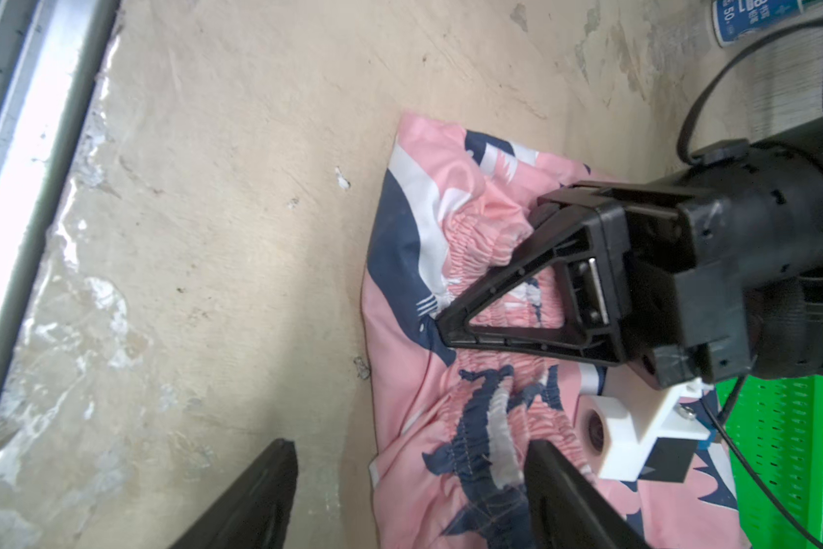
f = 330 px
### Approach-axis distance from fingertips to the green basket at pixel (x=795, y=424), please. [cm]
14.6 centimeters

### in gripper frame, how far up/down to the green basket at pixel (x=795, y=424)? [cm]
down by 15.4 centimeters

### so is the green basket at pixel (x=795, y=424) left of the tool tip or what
no

